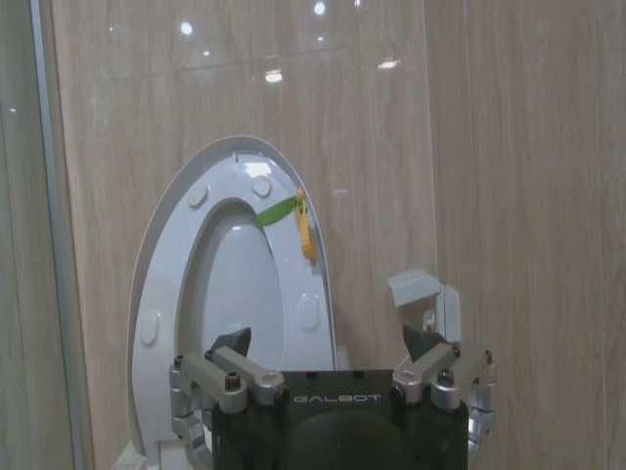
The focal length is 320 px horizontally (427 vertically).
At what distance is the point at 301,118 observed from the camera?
0.901 m

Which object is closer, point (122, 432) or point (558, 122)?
point (558, 122)

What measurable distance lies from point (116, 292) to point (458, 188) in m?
0.954

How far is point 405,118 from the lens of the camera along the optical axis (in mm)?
879

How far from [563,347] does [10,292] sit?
117.4 centimetres

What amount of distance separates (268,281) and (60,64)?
87.0 centimetres

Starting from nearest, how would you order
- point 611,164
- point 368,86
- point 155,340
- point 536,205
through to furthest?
point 611,164, point 536,205, point 155,340, point 368,86

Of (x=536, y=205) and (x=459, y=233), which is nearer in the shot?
(x=536, y=205)

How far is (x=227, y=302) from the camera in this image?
0.634m

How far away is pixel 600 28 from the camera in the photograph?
0.331 metres

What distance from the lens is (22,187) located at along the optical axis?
2.778 feet

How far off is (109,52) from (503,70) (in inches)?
40.59

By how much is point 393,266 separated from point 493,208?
365 millimetres

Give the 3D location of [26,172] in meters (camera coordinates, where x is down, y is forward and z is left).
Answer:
(-0.136, 0.861, 0.794)

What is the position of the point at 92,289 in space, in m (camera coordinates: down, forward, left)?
(0.112, 0.931, 0.663)

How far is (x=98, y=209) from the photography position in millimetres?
935

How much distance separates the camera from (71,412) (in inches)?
36.29

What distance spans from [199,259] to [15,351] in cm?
60.5

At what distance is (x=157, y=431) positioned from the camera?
21.75 inches

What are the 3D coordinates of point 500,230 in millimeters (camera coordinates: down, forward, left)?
(-11, 535, -315)

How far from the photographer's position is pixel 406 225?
88.9 cm

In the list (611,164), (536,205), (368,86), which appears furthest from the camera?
(368,86)
